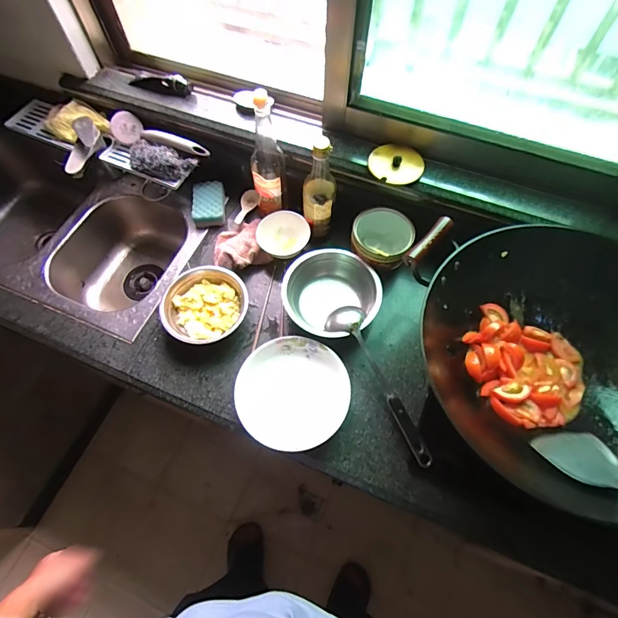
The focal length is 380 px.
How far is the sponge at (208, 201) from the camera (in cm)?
90.1
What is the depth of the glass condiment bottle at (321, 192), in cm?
75.7
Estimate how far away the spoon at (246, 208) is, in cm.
90.5
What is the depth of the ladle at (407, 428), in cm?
69.5
